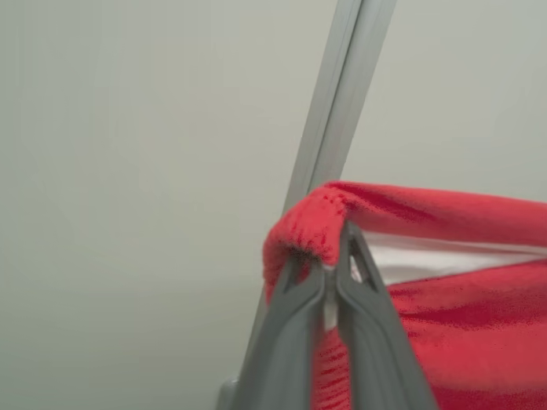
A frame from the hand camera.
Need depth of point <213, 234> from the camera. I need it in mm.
Around 465 mm.
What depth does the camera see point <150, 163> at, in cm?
41 cm, roughly.
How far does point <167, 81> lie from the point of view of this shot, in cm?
About 39 cm from the camera.
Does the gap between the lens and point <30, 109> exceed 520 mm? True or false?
False.
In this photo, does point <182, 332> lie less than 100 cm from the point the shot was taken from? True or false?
True.
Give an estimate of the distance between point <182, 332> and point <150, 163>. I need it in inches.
Looks like 9 in.
